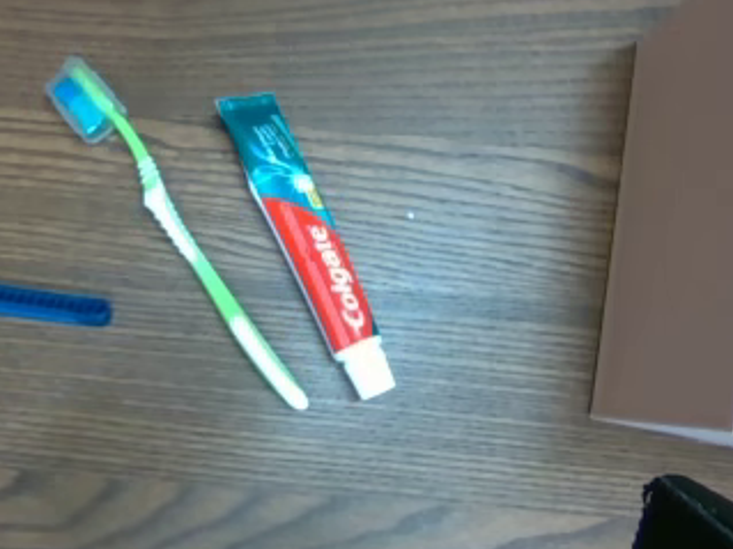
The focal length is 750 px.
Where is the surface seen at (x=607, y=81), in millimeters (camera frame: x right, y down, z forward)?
(114, -93, 368)

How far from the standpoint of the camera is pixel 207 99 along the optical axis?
339 millimetres

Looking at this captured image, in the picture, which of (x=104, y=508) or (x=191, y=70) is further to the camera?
(x=191, y=70)

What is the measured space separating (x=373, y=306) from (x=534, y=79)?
0.443ft

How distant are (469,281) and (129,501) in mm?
176

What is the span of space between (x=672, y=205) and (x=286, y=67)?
17.6 cm

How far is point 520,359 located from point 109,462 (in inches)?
7.24

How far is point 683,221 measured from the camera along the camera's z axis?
29.4 centimetres

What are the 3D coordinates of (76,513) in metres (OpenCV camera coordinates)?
(-0.121, 0.100, 0.305)

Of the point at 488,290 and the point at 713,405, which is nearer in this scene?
the point at 713,405

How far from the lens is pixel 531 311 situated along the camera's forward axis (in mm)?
346

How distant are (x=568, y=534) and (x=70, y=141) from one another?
0.279m

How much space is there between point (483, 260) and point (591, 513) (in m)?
0.117

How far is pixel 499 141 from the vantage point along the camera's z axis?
1.168ft

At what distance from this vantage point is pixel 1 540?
0.980 feet

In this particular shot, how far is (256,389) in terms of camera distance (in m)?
0.323

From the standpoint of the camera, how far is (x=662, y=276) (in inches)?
11.89

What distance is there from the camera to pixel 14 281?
31.4cm

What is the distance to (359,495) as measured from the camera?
323mm

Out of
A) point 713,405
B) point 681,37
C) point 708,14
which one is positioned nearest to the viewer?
point 713,405

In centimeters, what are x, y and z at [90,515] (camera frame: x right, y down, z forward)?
(-11.5, 10.1, 30.5)

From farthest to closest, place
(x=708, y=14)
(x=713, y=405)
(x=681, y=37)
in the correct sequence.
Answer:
(x=681, y=37) → (x=708, y=14) → (x=713, y=405)
